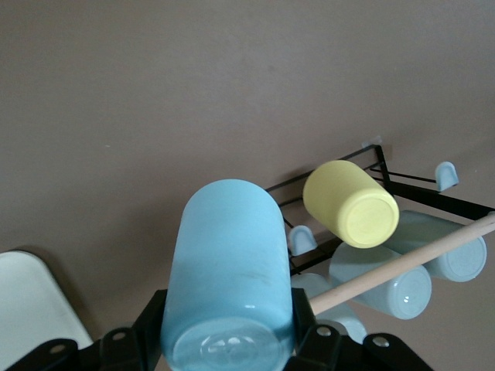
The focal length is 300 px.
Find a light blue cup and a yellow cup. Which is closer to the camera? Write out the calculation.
Light blue cup: pixel (227, 316), depth ≈ 11.8 cm
Yellow cup: pixel (343, 197), depth ≈ 26.5 cm
Depths: 11.8 < 26.5
Closer: light blue cup
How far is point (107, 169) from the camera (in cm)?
35.7
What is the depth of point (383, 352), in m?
0.099
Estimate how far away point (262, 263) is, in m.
0.140
